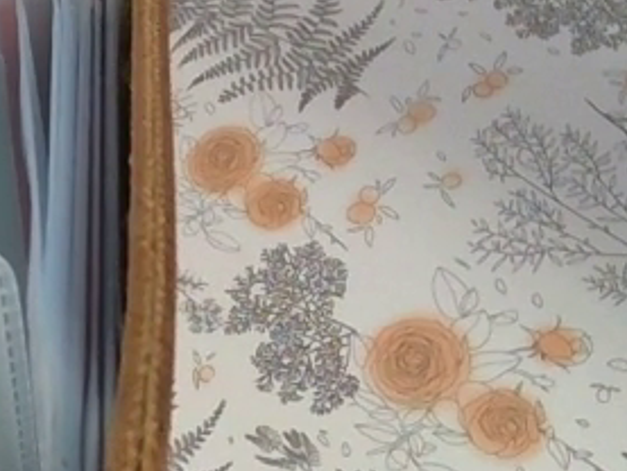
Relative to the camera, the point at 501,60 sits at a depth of 49.1 cm.
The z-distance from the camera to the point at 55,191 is 8.1 cm.
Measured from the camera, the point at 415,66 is 50.1 cm away.
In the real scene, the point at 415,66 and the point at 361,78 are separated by 2.7 cm, point to point.
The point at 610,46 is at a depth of 48.1 cm.
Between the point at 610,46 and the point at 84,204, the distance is 43.6 cm.
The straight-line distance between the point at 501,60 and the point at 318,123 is 9.1 cm.
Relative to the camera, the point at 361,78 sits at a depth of 50.6 cm.
